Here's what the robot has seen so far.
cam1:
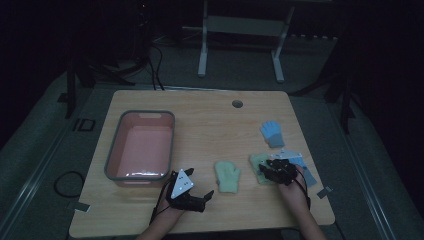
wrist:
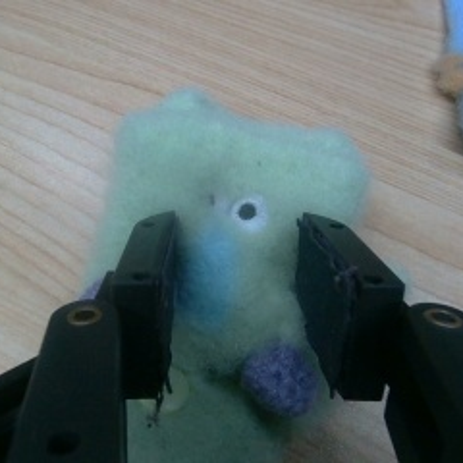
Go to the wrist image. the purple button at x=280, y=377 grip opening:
0.013m.
